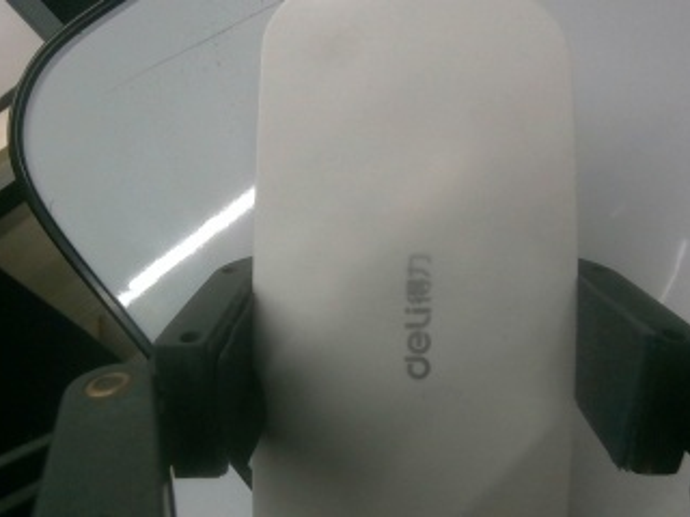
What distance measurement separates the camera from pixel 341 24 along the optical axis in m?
0.092

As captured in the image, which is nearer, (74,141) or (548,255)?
(548,255)

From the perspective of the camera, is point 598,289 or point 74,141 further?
point 74,141

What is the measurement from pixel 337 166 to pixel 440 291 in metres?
0.030

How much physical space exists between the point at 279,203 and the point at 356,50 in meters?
0.034

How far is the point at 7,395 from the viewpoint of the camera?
3.272 ft

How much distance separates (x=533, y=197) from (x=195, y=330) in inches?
2.50

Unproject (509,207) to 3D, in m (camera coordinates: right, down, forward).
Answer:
(0.031, -0.009, 0.085)

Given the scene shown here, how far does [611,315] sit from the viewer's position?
7.4cm

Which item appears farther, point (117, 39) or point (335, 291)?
point (117, 39)

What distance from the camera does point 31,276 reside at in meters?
1.308

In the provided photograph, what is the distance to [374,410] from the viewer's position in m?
0.084

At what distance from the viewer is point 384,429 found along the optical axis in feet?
0.274

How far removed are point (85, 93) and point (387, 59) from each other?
7.4cm

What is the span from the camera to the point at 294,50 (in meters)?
0.092

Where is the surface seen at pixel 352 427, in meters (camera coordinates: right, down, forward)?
(0.001, 0.030, 0.084)

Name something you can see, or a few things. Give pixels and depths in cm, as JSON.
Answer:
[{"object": "white eraser", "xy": [415, 268], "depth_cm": 8.4}]

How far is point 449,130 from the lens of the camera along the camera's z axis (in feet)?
0.287
